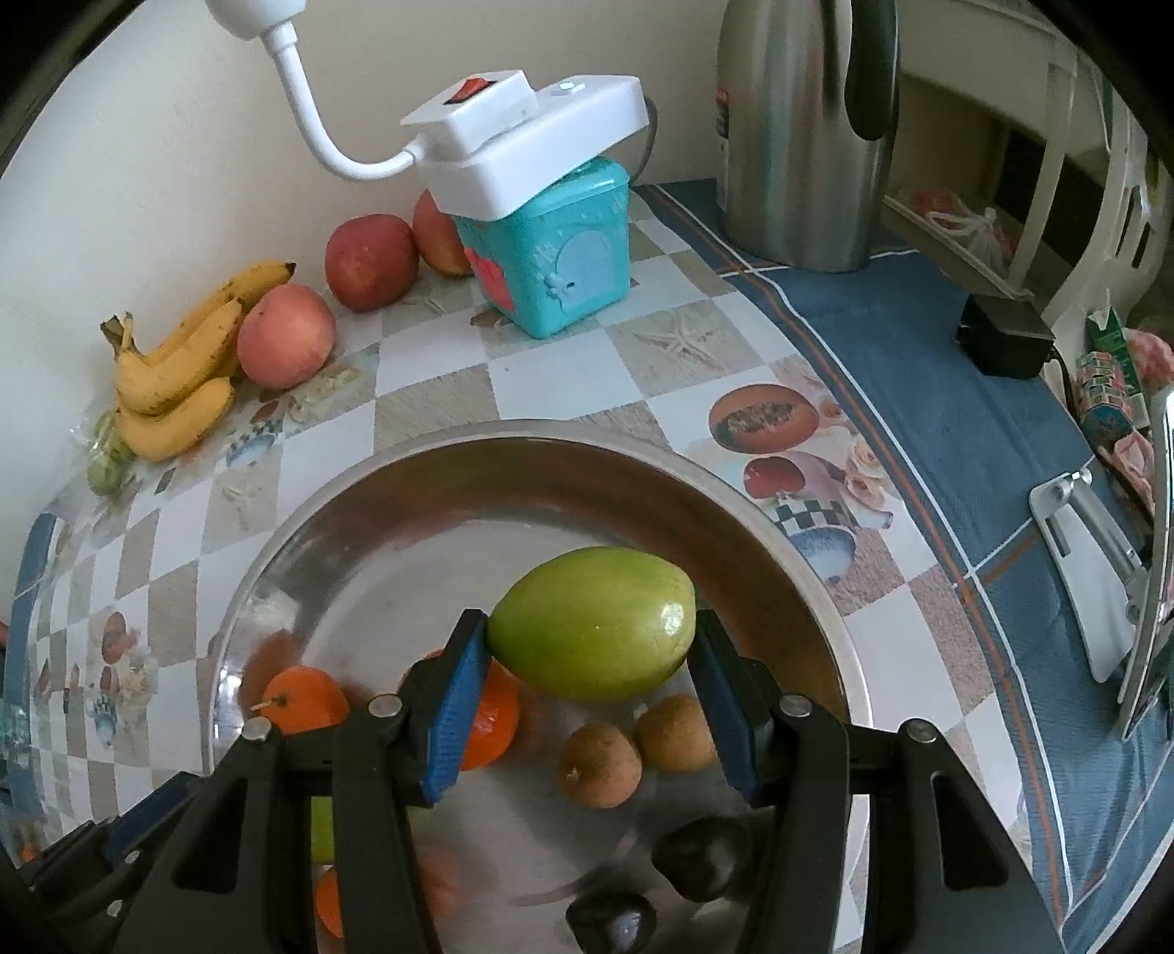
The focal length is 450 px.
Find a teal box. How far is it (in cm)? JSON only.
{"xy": [552, 263], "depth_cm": 19.0}
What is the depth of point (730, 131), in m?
0.201
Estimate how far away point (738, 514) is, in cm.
13.1
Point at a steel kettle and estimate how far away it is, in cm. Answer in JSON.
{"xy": [792, 183], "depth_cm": 21.3}
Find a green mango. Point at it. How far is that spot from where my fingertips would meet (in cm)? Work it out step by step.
Where the fingertips would meet: pixel (588, 629), depth ~ 12.9 cm
Green mango: pixel (596, 624), depth ~ 9.4 cm
Ahead = object depth - fingertip depth = 9.4 - 12.9 = -3.5 cm
Right of the fingertips ~ 0.1 cm
Down from the fingertips ~ -1.1 cm
Total distance = sqrt(ahead**2 + right**2 + down**2) = sqrt((-3.5)**2 + 0.1**2 + (-1.1)**2) = 3.7 cm
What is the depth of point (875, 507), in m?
0.157
